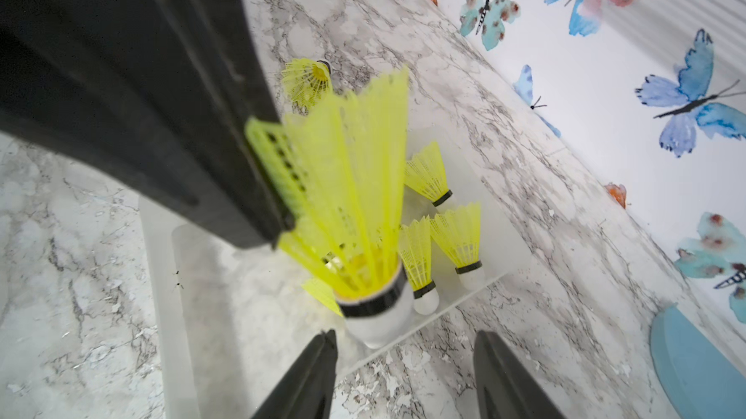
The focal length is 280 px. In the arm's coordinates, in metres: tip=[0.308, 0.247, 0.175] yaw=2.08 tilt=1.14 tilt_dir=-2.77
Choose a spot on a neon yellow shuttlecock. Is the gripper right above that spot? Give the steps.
Neon yellow shuttlecock: pixel (304, 75)
Going straight down, the gripper lands at: (337, 392)
Offset right in the image ~ -0.087 m
Offset up in the image ~ 0.303 m
Image right, in the arm's axes = (cos(yaw), sin(yaw)) = (cos(2.08), sin(2.08)) = (-0.487, 0.873)
Image up, in the arm's axes = (-sin(yaw), cos(yaw)) = (-0.873, -0.487)
Move = offset right * image right + offset up * image up = -0.087 * (-0.487, 0.873) + 0.303 * (-0.873, -0.487) = (-0.222, -0.224) m
New position = tip + move = (0.308, 0.247) + (-0.222, -0.224) = (0.086, 0.023) m
Length of the move = sqrt((-0.222)**2 + (-0.224)**2) = 0.315 m
Lined up (within 0.02 m)? 0.315 >= 0.02, so no
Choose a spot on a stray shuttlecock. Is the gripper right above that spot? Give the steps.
Stray shuttlecock: pixel (425, 173)
Going straight down, the gripper lands at: (337, 392)
Offset right in the image ~ 0.062 m
Offset up in the image ~ 0.179 m
Image right, in the arm's axes = (cos(yaw), sin(yaw)) = (cos(2.08), sin(2.08)) = (-0.487, 0.873)
Image up, in the arm's axes = (-sin(yaw), cos(yaw)) = (-0.873, -0.487)
Move = offset right * image right + offset up * image up = 0.062 * (-0.487, 0.873) + 0.179 * (-0.873, -0.487) = (-0.186, -0.033) m
New position = tip + move = (0.308, 0.247) + (-0.186, -0.033) = (0.122, 0.214) m
Length of the move = sqrt((-0.186)**2 + (-0.033)**2) = 0.189 m
Lined up (within 0.02 m)? 0.189 >= 0.02, so no
